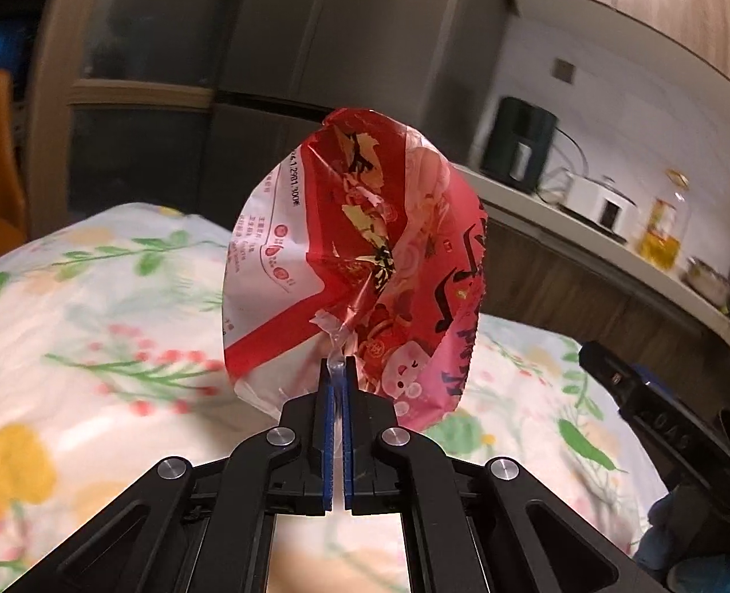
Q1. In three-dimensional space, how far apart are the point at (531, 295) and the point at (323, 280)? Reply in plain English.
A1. Roughly 831 millimetres.

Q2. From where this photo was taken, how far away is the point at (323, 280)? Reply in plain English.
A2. That's 130 millimetres.

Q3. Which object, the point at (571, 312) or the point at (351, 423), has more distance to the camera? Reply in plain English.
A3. That's the point at (571, 312).

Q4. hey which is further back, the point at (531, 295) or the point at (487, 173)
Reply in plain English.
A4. The point at (487, 173), I'd say.

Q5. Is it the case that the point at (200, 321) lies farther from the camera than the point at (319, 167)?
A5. yep

